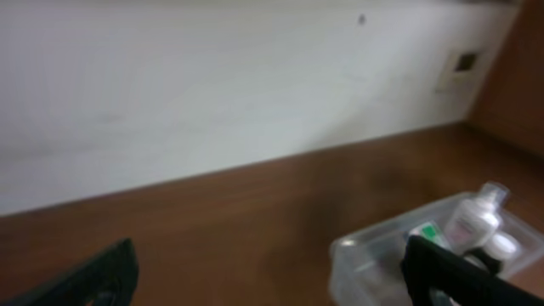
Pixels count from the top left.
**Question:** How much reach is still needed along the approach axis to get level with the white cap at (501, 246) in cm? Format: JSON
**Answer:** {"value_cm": 21.6}

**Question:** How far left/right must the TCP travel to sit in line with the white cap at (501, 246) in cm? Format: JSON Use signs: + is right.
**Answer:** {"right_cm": 32.0}

